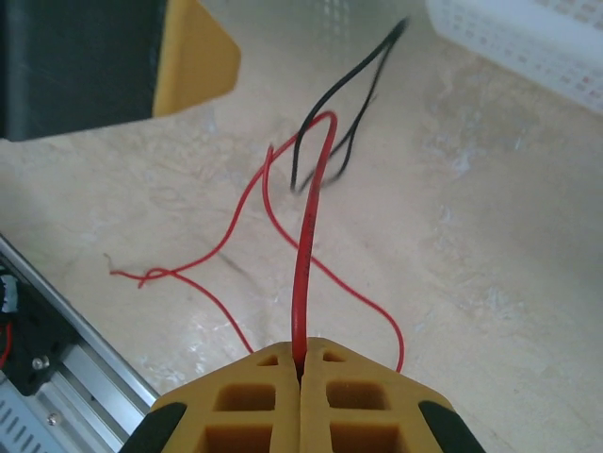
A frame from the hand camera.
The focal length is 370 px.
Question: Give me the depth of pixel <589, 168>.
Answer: I'd say 27.3 cm.

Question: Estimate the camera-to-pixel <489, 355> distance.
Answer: The depth is 26.7 cm.

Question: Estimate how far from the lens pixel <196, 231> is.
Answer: Maybe 33.2 cm.

